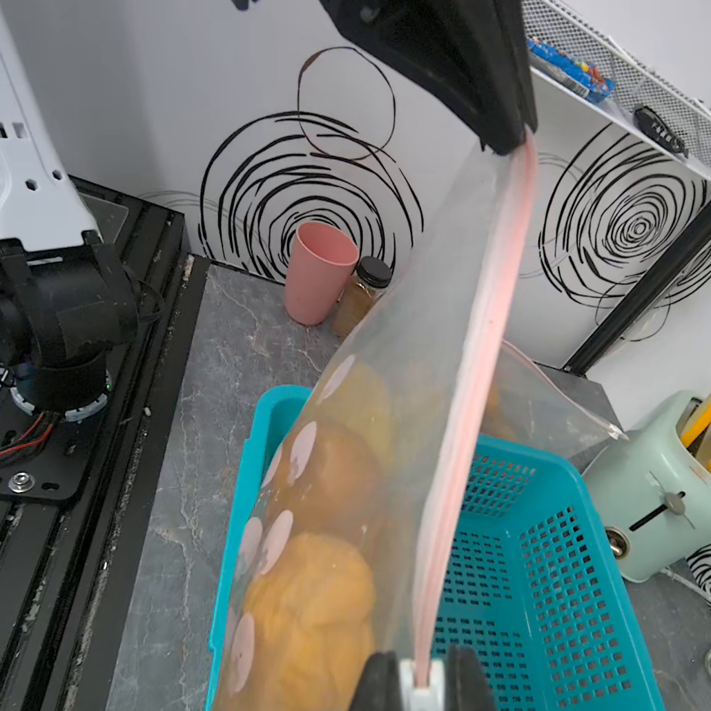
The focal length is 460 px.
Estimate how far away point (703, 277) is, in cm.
76.9
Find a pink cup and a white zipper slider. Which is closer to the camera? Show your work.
Pink cup: pixel (319, 281), depth: about 55.7 cm
White zipper slider: pixel (423, 703), depth: about 8.1 cm
Depths: 8.1 < 55.7
Answer: white zipper slider
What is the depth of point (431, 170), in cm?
63.2
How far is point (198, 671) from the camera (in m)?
0.34
